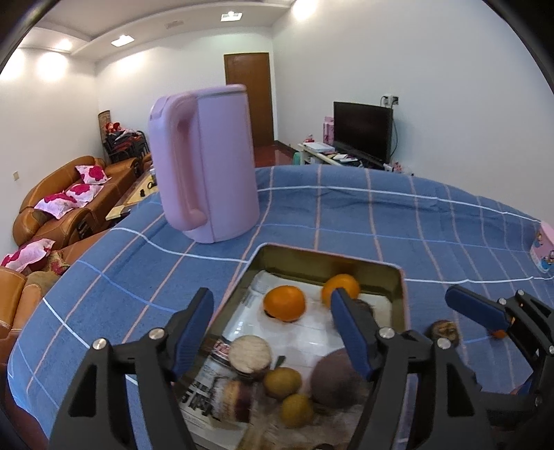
Of the orange at <283, 302> and the blue checked cloth, the one with the larger depth is the blue checked cloth.
The orange at <283, 302> has a width of 0.038 metres.
